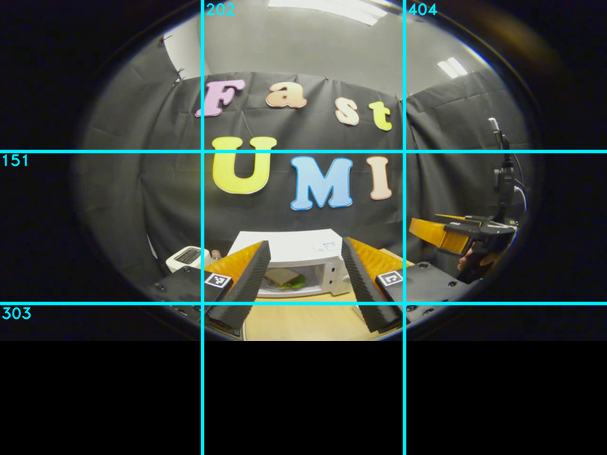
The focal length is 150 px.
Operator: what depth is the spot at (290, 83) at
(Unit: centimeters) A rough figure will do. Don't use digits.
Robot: ninety centimetres
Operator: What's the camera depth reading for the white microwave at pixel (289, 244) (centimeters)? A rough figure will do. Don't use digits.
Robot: fifty centimetres
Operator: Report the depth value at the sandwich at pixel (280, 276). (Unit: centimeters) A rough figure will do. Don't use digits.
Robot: forty-nine centimetres
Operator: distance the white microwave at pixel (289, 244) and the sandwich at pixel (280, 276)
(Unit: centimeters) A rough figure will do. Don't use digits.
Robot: twenty centimetres
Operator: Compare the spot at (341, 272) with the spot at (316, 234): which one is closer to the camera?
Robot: the spot at (341, 272)
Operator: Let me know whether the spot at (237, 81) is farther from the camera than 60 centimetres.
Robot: yes
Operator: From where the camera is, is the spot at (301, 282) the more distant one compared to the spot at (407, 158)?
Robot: no
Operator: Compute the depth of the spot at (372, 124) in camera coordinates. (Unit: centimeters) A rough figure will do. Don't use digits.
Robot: ninety-eight centimetres
